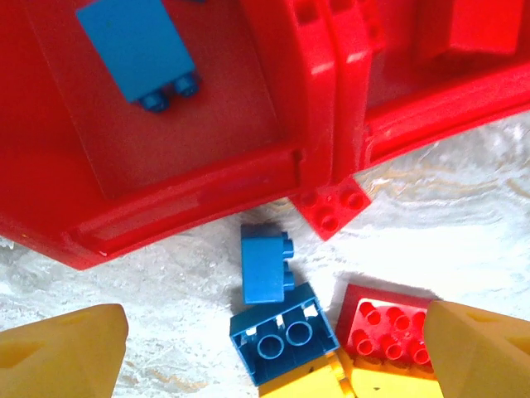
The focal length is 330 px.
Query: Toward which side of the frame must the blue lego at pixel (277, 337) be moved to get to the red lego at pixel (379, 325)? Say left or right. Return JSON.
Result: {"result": "right"}
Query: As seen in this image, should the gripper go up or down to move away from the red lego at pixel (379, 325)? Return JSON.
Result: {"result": "up"}
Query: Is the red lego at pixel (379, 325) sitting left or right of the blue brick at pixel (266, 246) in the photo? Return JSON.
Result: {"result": "right"}
